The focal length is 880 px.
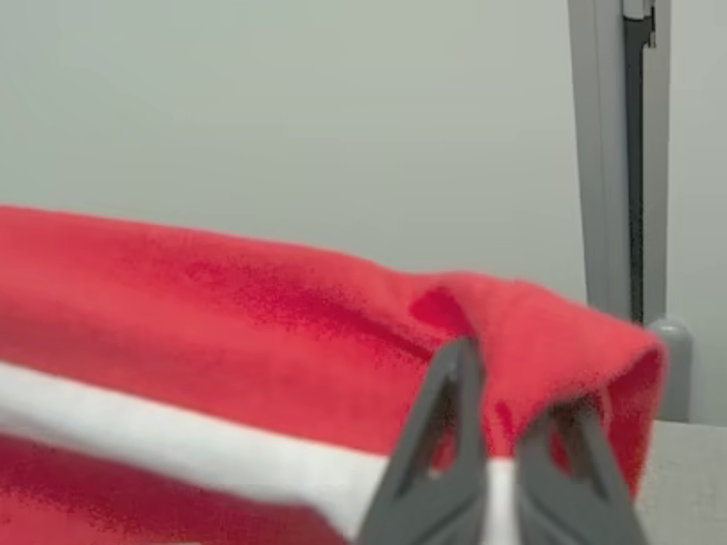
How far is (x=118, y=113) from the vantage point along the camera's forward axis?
78.2 centimetres

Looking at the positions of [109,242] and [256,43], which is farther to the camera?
[256,43]

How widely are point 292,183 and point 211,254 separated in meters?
0.645

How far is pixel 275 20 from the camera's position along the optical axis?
67.7 cm

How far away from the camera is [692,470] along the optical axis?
389 millimetres

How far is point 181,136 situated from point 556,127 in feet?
1.047

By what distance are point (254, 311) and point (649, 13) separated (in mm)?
534

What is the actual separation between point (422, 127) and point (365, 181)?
0.235ft

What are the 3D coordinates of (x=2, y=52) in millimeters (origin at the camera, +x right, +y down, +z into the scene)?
(-298, -184, 796)

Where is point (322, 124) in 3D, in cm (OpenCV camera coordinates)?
(-3.0, -11.7, 70.7)

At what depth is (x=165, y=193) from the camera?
80.8 cm

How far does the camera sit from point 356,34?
2.156 ft

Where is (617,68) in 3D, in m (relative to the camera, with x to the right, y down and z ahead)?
(0.176, -0.143, 0.597)

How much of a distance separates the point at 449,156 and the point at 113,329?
58.4cm

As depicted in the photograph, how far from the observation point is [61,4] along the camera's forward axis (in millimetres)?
746

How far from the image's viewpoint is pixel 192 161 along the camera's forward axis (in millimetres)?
777

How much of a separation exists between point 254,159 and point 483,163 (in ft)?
0.646

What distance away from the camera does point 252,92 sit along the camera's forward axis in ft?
2.350

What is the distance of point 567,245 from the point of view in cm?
67.9
